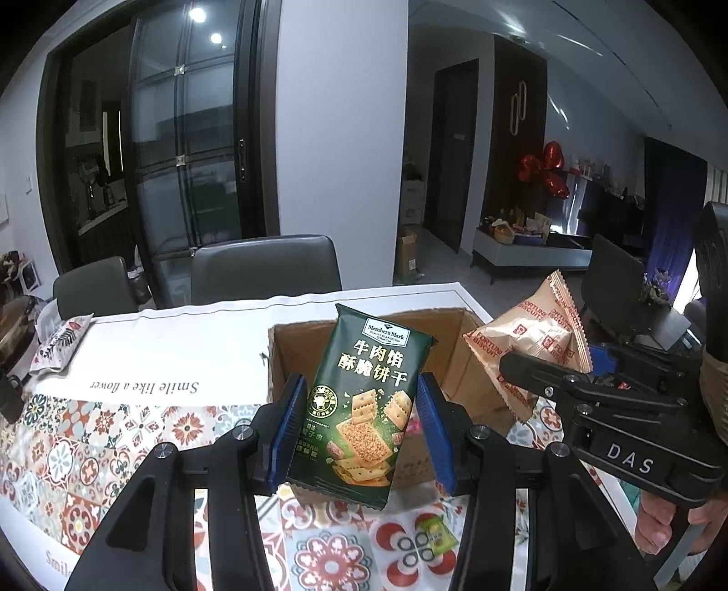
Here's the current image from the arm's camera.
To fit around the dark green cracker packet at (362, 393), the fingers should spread 4.4 cm.
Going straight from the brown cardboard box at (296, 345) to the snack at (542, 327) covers 23.9 cm.
